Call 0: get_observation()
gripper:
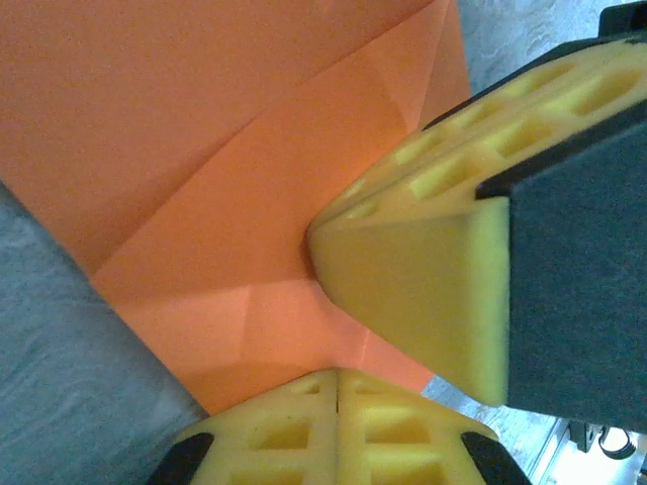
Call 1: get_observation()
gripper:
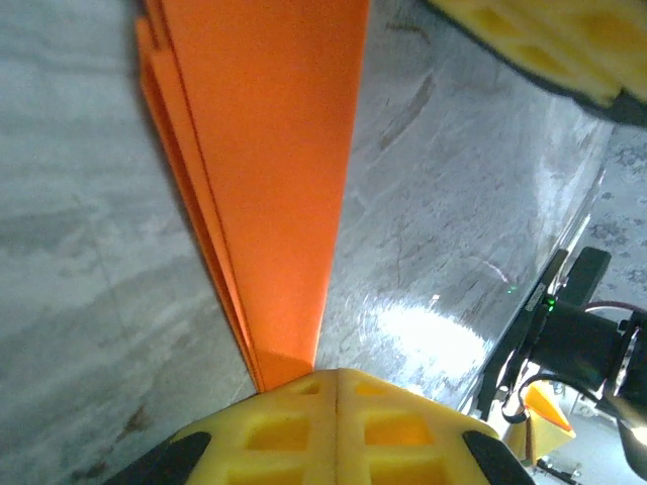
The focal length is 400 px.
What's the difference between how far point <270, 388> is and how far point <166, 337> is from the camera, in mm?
approximately 22 mm

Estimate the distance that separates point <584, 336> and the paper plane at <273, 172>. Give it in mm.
approximately 354 mm

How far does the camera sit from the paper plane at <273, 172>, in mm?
approximately 60 mm

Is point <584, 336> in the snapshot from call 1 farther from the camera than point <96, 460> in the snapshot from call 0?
yes

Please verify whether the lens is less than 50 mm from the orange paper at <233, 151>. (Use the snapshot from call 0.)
no

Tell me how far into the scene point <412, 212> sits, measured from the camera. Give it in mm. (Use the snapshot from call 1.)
approximately 107 mm

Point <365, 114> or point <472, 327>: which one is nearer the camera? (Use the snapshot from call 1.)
point <365, 114>

